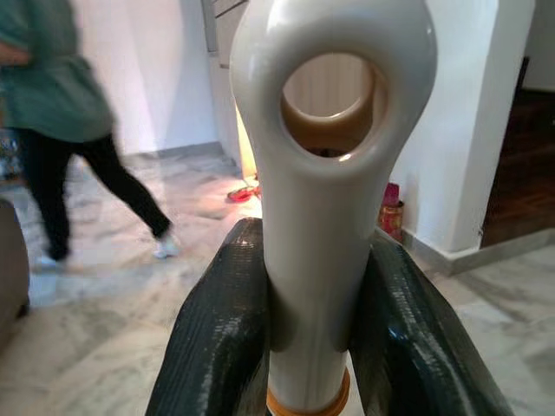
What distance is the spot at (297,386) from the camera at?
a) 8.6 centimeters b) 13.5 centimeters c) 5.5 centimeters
a
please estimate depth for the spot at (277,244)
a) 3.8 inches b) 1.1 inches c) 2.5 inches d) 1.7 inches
c
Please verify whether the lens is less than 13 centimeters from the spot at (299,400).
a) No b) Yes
b
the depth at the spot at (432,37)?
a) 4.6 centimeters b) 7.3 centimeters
b
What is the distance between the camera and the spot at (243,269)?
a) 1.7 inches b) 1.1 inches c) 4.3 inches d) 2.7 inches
d
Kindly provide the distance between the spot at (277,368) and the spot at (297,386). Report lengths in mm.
9 millimeters.
